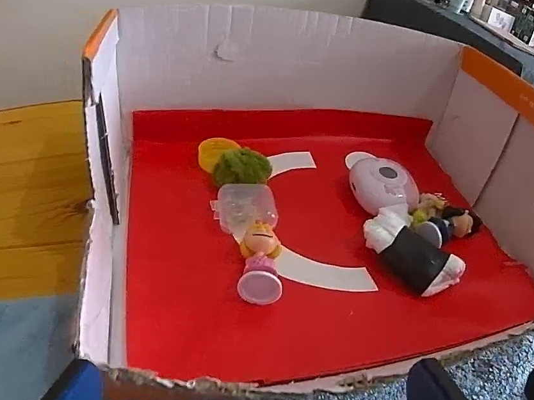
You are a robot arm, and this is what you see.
Q1. Which side of the pale pink round toy at (381, 184) would you tap to send it away from the middle of the picture, right or left?
A1. Left

Q2. A vertical partition drawn in the image halfway between the pale pink round toy at (381, 184) and the green fuzzy toy at (244, 168) splits the picture in two. Which part holds the pale pink round toy at (381, 184): right or left?
A2. Right

